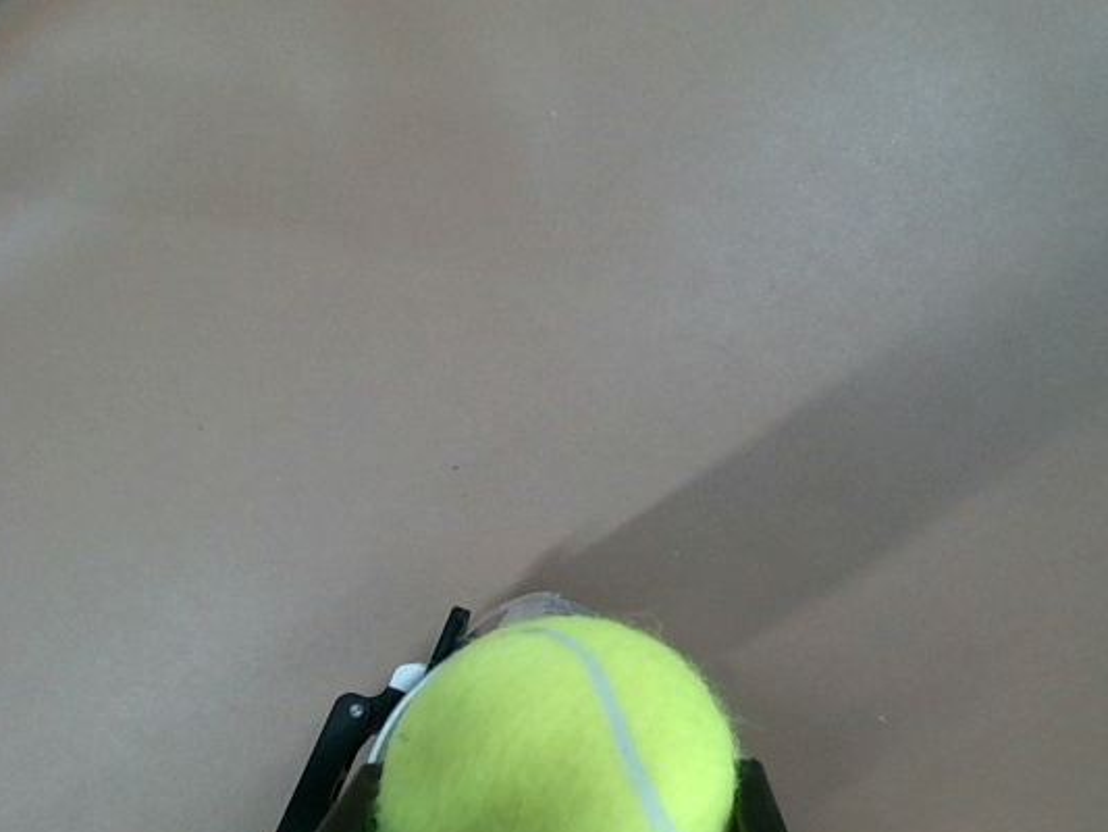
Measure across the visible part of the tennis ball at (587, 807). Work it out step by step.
True size ≈ 6.0 cm
Opposite edges: (379, 807), (730, 807)
Size in pixels = 730 - 379 = 351 px
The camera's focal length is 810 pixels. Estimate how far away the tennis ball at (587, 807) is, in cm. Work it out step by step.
Depth = focal length × true size / size in pixels = 810 × 6.0 / 351 = 13.8 cm
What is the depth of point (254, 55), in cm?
35.7
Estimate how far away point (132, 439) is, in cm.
37.2
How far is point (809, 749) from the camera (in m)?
0.385
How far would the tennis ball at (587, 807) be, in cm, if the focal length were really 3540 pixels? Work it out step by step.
Depth = focal length × true size / size in pixels = 3540 × 6.0 / 351 = 60.5 cm
